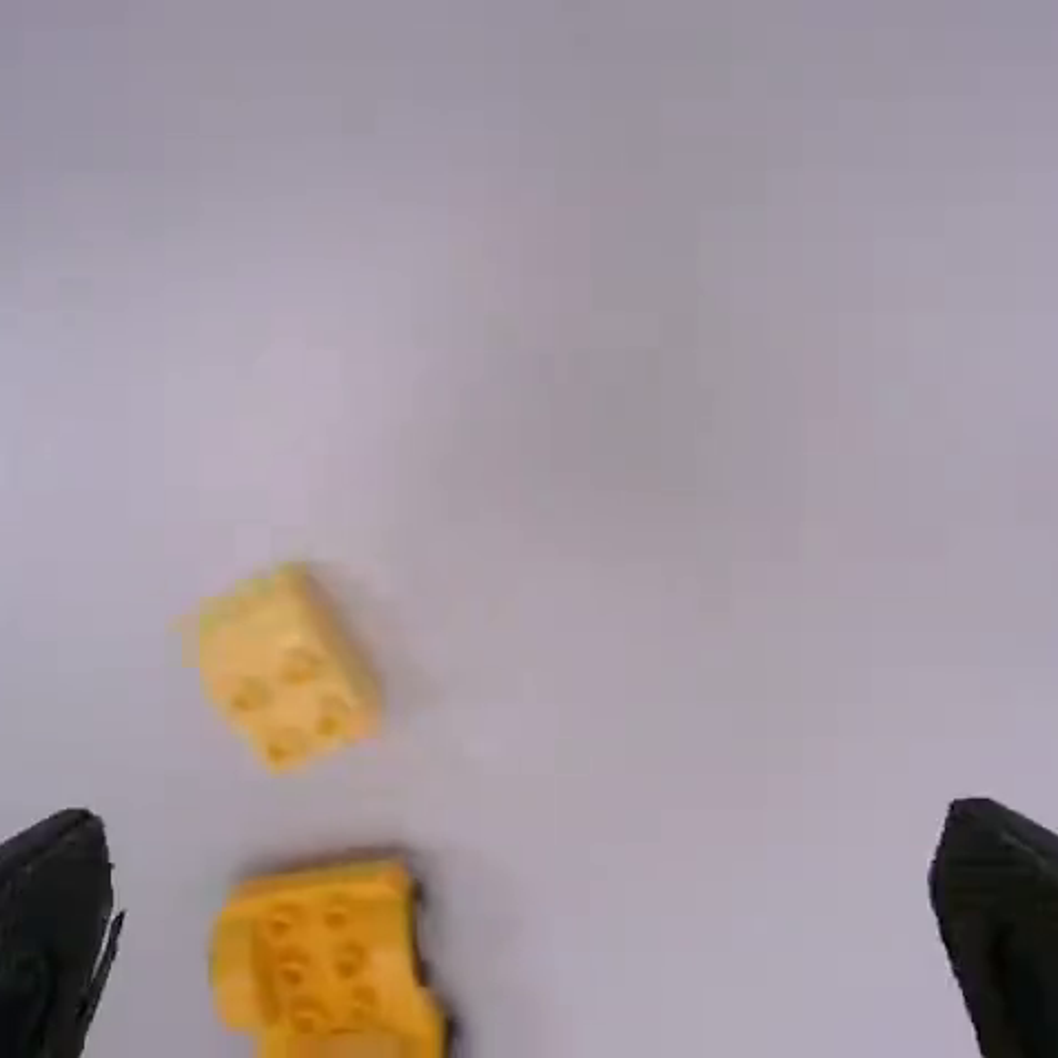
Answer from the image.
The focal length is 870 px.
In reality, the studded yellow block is 4.0 cm wide.
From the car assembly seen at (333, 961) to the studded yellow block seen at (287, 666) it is 8.6 cm.
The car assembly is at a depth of 24.1 cm.
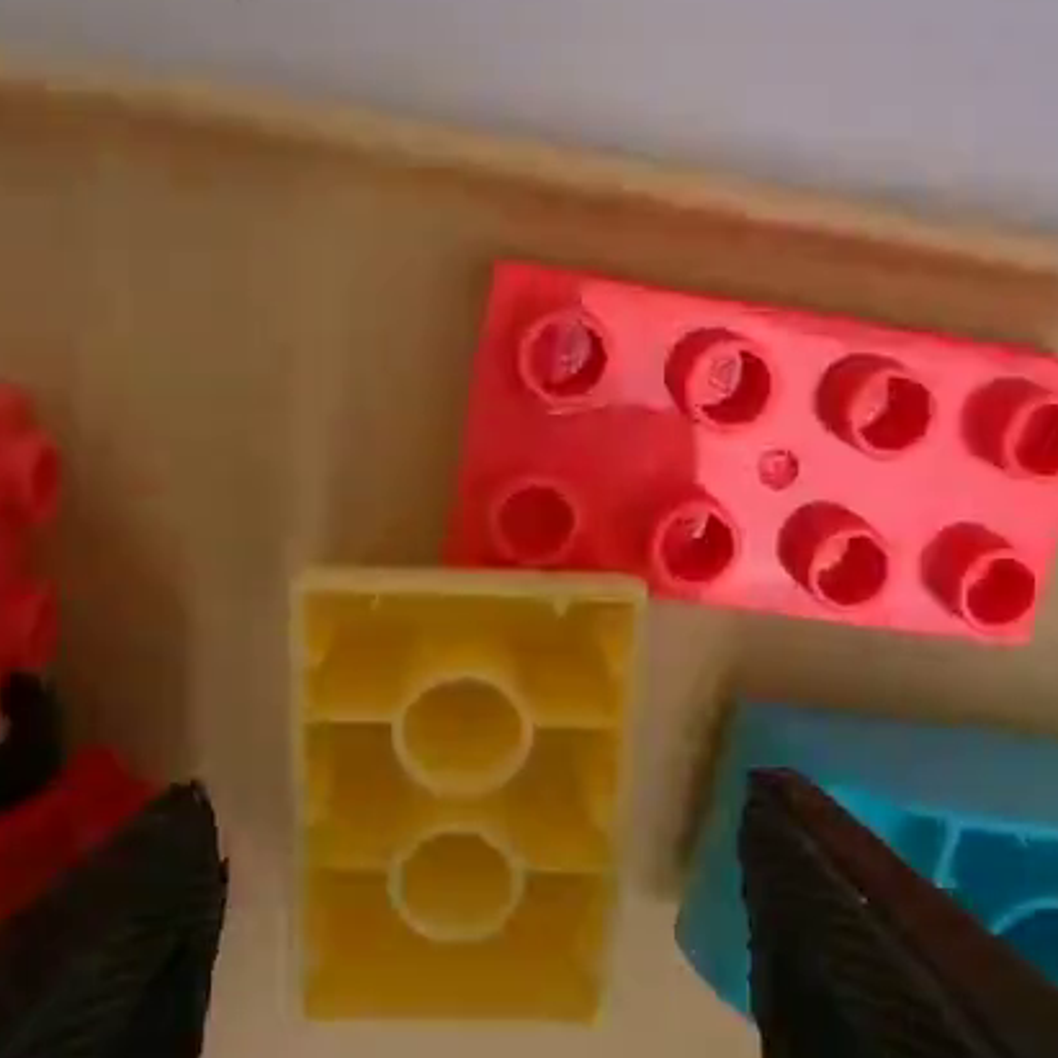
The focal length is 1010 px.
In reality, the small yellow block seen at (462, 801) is 3.1 cm wide.
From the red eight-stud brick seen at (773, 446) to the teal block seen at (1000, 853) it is 4.8 cm.
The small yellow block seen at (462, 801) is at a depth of 9.8 cm.
